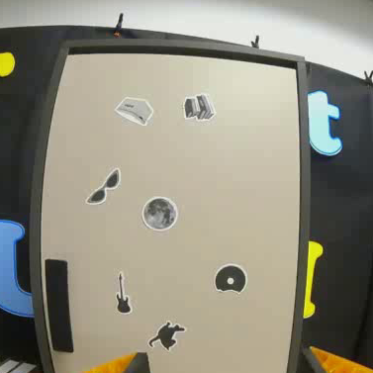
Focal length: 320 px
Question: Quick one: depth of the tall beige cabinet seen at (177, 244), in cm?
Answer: 41.4 cm

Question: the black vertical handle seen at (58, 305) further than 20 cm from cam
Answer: yes

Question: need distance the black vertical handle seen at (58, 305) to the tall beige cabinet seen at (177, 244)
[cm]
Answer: 18.5 cm

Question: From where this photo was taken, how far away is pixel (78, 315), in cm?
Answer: 38.5 cm

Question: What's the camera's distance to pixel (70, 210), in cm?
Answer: 40.7 cm

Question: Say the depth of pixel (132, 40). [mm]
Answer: 446 mm

